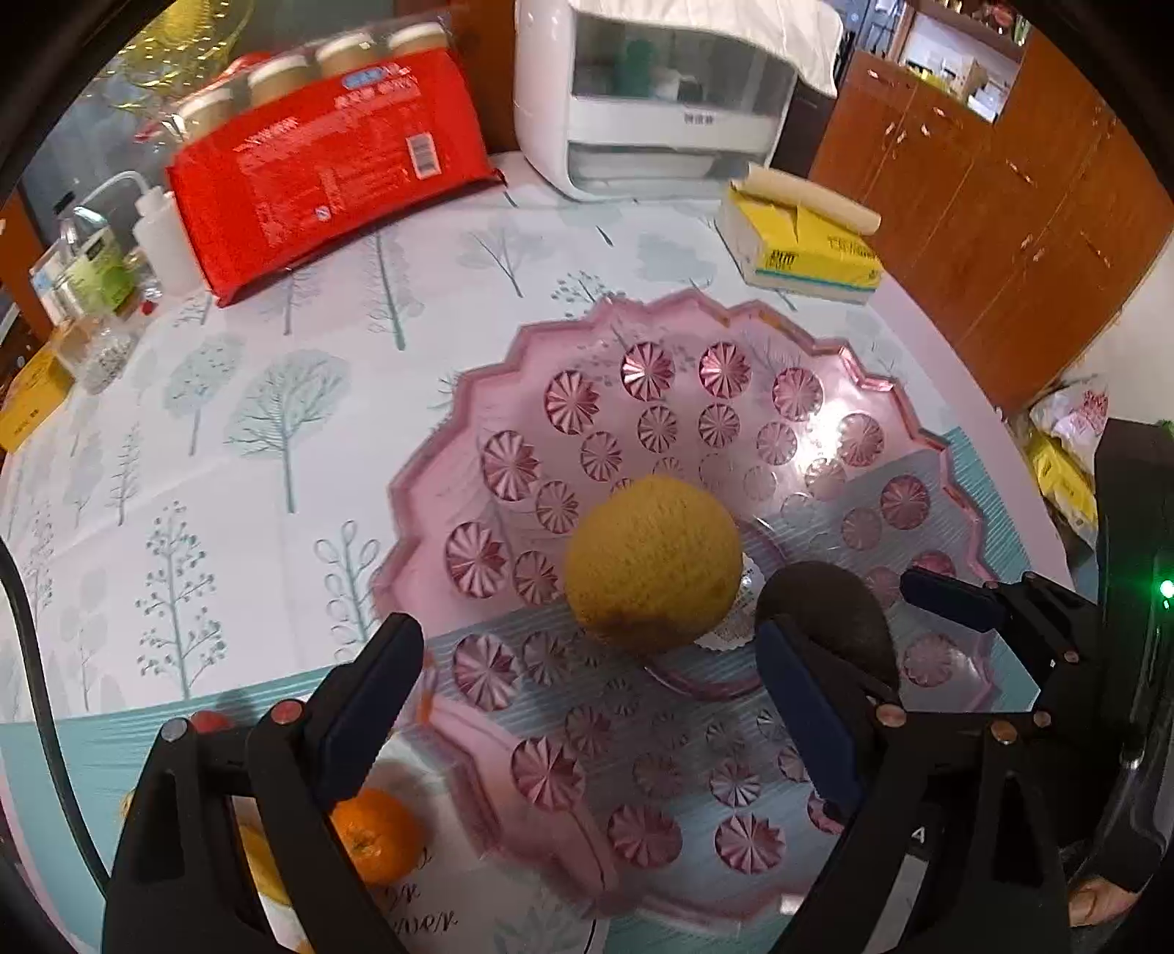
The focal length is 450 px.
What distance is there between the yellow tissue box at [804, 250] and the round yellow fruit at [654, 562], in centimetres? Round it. Approx. 30 centimetres
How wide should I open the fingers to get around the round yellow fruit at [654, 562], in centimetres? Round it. Approx. 7 centimetres
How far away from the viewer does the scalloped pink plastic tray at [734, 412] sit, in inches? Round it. Approx. 9 inches
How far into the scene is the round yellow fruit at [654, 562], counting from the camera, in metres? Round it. Approx. 0.14 metres
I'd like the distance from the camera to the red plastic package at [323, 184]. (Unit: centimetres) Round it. Approx. 26 centimetres
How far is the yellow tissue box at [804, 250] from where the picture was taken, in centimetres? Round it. Approx. 29 centimetres
